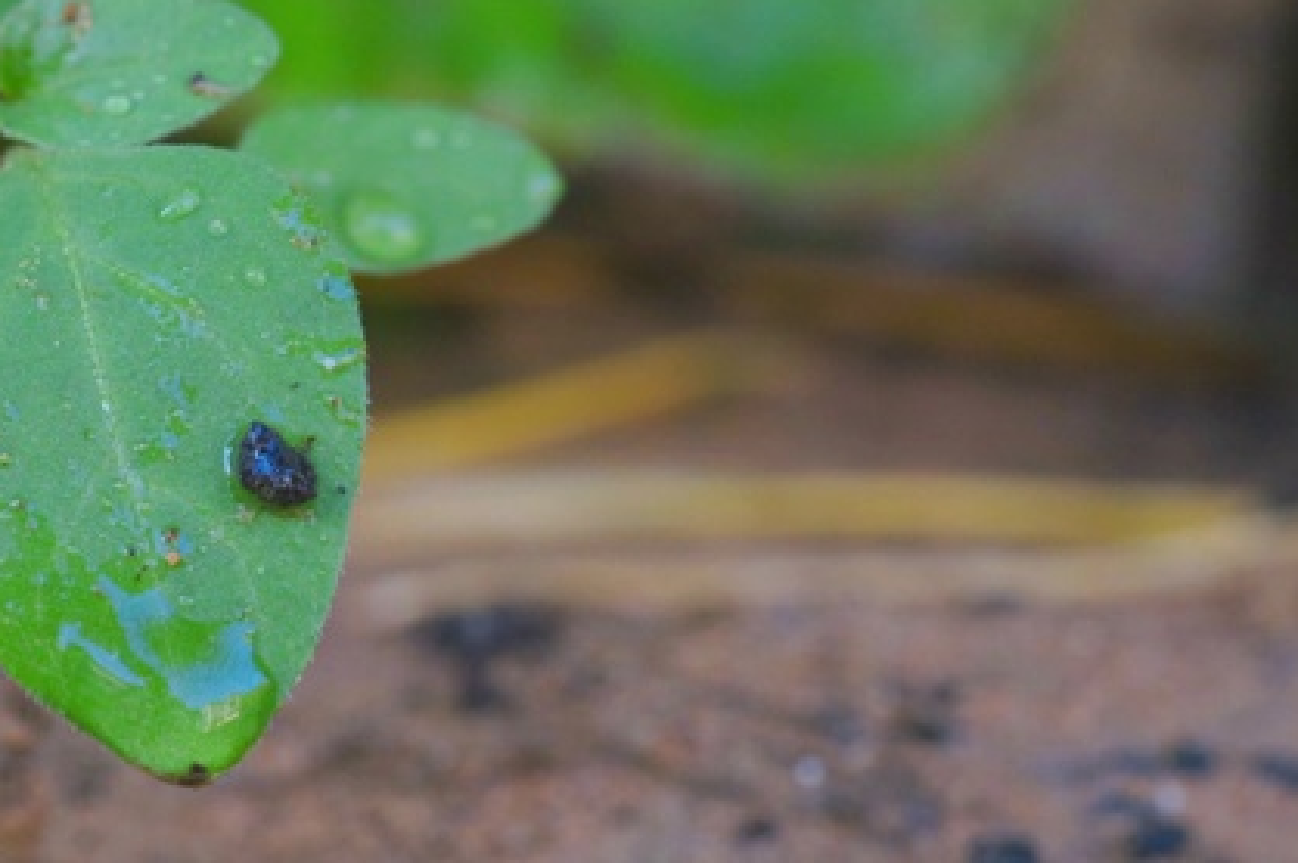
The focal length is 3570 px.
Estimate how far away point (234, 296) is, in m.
0.13
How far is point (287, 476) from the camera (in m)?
0.13
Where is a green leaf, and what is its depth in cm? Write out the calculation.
Position in the image: (107, 433)
Edge pixels: (13, 159), (225, 768)
Size in pixels = sqrt((225 - 13)**2 + (768 - 159)**2) = 645 px
True size ~ 2.3 cm
Distance = focal length * true size / size in pixels = 3570 * 2.3 / 645 = 12.7 cm
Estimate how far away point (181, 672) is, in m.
0.12
